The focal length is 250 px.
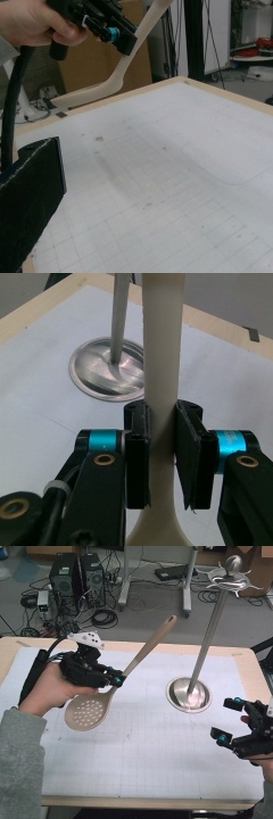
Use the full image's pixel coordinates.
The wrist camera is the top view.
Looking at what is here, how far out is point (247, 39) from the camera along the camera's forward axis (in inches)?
120.39

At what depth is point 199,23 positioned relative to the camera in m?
1.473

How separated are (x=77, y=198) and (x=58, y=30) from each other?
24.2 centimetres

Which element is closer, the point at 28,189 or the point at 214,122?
the point at 28,189

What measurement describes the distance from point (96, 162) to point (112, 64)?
1761mm

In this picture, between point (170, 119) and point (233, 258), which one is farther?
point (170, 119)

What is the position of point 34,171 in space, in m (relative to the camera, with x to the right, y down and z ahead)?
(-0.029, 0.010, 0.074)

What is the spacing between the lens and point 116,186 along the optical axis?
403mm

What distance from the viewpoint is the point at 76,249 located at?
0.311 meters

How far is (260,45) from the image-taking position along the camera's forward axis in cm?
288.1

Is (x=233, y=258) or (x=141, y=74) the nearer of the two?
(x=233, y=258)

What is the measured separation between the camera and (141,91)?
2.516 ft

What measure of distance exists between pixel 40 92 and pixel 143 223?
260.6 cm

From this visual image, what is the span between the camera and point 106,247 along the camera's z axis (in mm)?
305

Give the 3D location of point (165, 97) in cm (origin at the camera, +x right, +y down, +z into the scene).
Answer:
(8.3, -11.0, 69.3)

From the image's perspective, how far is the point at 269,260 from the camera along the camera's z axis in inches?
9.95

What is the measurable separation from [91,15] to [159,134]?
29.8 cm
